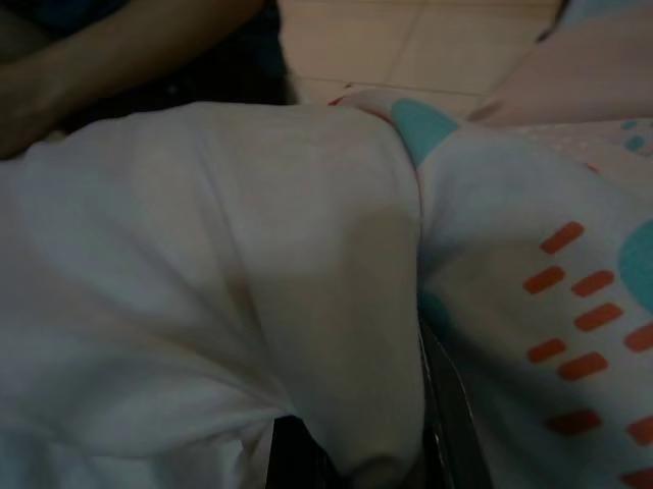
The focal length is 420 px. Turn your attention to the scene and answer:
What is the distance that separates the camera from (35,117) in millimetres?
385

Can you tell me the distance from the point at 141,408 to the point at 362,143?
0.209ft

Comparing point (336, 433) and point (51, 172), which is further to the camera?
point (51, 172)

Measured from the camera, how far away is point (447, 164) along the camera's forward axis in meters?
0.088

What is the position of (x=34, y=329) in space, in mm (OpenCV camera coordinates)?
(-50, 15, 70)

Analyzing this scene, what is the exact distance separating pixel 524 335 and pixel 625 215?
0.097 feet

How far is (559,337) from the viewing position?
7.5cm

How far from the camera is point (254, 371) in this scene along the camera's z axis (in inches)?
2.63

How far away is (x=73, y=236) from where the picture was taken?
0.074m

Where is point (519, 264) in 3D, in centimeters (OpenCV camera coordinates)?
(3.8, 0.4, 8.2)

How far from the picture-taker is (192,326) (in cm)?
6.8

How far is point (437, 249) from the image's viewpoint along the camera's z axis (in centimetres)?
8.7

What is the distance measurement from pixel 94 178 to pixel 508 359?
8.5 centimetres

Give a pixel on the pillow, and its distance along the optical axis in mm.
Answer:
(305,307), 63 mm

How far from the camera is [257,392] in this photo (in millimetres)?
67

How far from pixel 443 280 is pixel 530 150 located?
0.110ft
